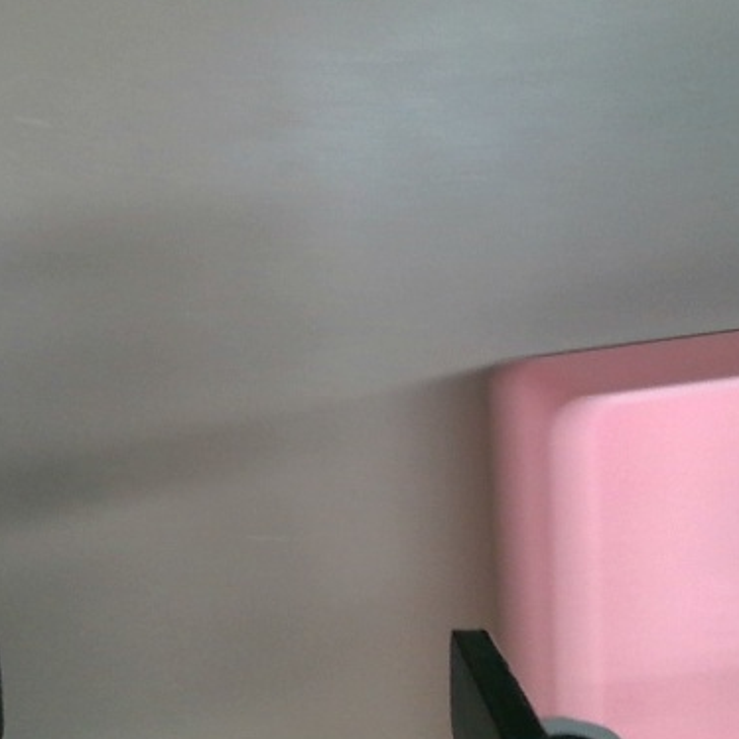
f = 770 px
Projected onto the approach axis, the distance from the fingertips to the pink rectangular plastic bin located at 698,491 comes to 0.233m.
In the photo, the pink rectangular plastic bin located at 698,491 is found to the right of the gripper.
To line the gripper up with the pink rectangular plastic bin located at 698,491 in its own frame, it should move 0.237m to the right and 0.033m down.
